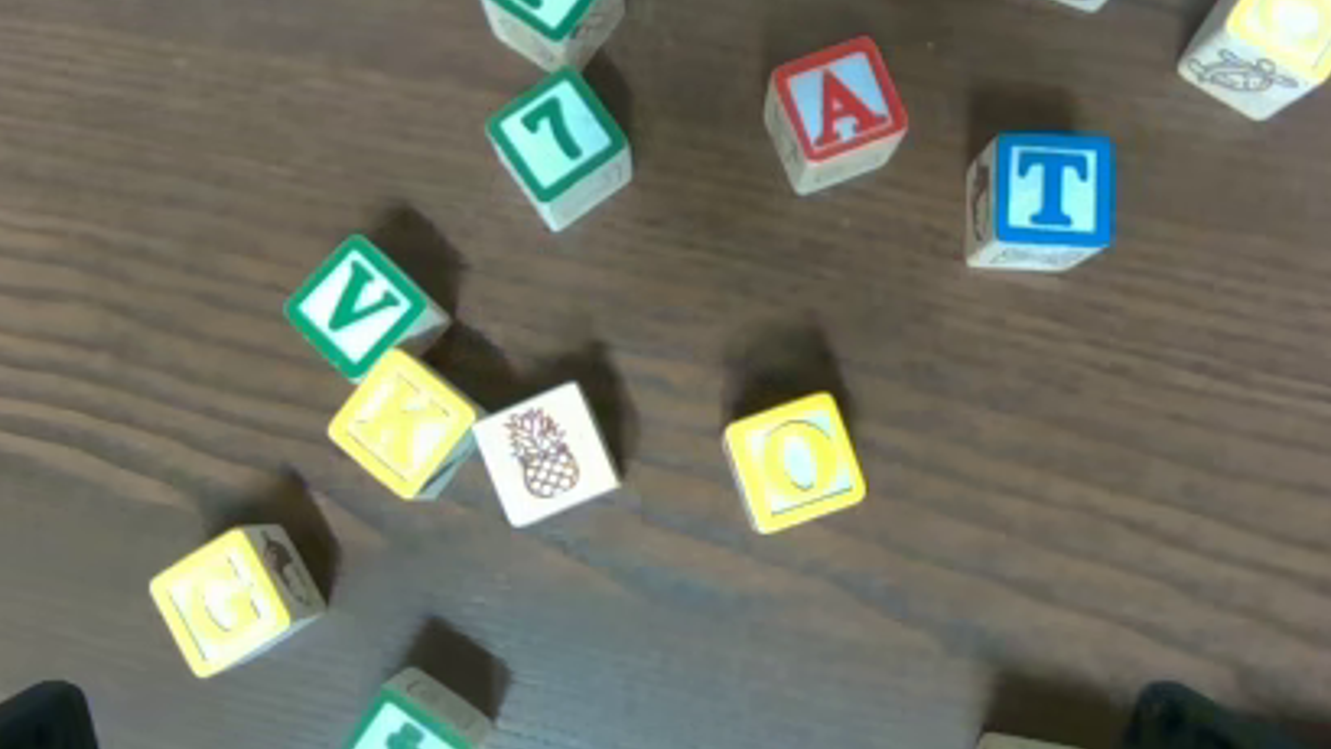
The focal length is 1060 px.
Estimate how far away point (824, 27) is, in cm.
31.9
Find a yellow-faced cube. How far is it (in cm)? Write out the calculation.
Pixel: (789, 447)
Opposite edges: (736, 482), (850, 444)
Apparent size = √((850 - 736)² + (482 - 444)²) = 120 px
True size ≈ 3.1 cm
Depth = focal length · true size / apparent size = 1060 · 3.1 / 120 = 27.4 cm
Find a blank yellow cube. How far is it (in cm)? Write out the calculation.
Pixel: (239, 597)
Opposite edges: (208, 546), (265, 649)
Apparent size = √((265 - 208)² + (649 - 546)²) = 118 px
True size ≈ 3.1 cm
Depth = focal length · true size / apparent size = 1060 · 3.1 / 118 = 27.8 cm
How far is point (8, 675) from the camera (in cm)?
31.4
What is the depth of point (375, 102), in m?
0.327
